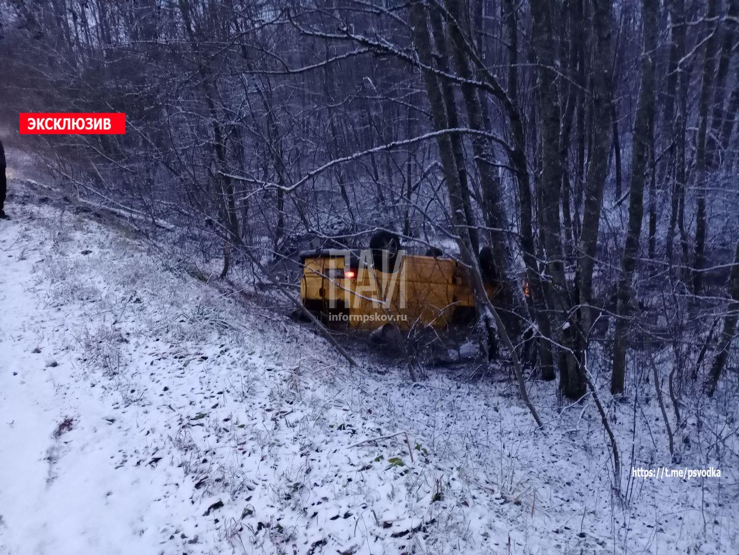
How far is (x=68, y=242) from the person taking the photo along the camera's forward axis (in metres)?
10.0

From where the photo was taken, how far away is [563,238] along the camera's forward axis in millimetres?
7648

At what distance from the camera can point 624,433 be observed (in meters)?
5.73

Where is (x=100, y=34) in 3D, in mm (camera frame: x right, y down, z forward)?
(-9774, -8790, 16172)

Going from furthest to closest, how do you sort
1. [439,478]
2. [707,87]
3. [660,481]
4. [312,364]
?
[707,87] > [312,364] > [660,481] > [439,478]

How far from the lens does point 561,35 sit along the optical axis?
7762 millimetres

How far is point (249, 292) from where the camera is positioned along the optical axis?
33.0 feet

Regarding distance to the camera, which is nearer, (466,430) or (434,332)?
(466,430)

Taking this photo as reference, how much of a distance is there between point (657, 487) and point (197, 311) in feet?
21.4

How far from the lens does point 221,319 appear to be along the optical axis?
277 inches

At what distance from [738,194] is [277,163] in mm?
8085

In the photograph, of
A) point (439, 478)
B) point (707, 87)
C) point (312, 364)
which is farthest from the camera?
point (707, 87)

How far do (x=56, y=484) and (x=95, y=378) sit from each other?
1.70m

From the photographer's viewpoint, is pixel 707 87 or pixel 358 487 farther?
pixel 707 87

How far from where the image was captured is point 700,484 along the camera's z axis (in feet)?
15.6

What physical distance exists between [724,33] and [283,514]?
38.3 ft

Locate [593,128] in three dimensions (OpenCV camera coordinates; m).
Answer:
(3.53, -2.34, 7.02)

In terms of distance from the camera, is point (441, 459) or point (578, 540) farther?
point (441, 459)

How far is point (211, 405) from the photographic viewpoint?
493cm

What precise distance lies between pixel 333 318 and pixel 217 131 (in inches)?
192

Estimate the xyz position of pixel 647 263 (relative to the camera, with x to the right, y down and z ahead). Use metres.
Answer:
(4.36, -0.21, 6.99)

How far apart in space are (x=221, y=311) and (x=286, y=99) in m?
6.33

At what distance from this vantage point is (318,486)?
395 centimetres
